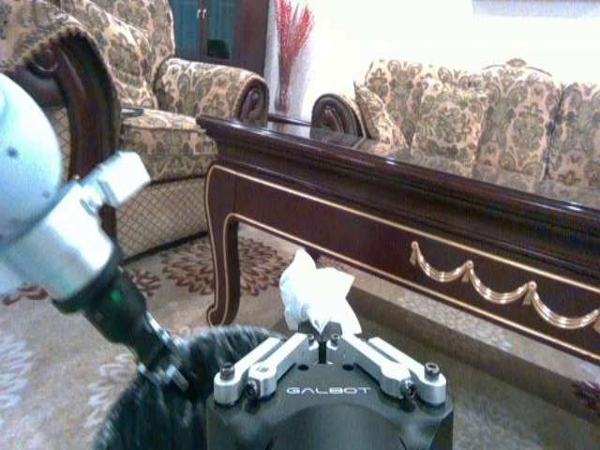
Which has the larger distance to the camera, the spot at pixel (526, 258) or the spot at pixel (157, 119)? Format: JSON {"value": "spot at pixel (157, 119)"}
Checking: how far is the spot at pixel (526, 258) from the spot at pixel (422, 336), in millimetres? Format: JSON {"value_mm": 634}
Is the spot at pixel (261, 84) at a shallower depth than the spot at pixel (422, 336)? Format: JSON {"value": false}
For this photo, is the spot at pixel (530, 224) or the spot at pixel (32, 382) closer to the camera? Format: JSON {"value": "spot at pixel (530, 224)"}
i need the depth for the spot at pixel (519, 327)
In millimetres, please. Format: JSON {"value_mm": 592}
